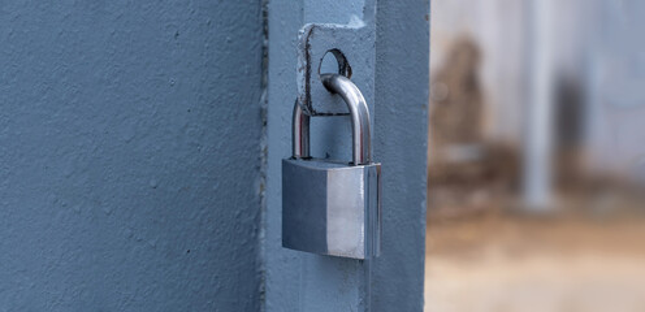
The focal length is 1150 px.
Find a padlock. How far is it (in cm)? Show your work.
Pixel: (333, 187)
Opposite edges: (330, 255), (337, 74)
Apparent size = √((337 − 330)² + (255 − 74)²) = 181 px
True size ≈ 8.2 cm
Distance = focal length × true size ÷ apparent size = 1150 × 8.2 ÷ 181 = 52.1 cm
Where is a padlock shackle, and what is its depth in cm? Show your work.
Pixel: (355, 116)
Opposite edges: (293, 142), (367, 107)
Apparent size = √((367 − 293)² + (142 − 107)²) = 82 px
True size ≈ 3.7 cm
Distance = focal length × true size ÷ apparent size = 1150 × 3.7 ÷ 82 = 51.9 cm
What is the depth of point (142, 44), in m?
0.571
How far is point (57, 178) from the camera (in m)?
0.550
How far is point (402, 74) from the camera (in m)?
0.600
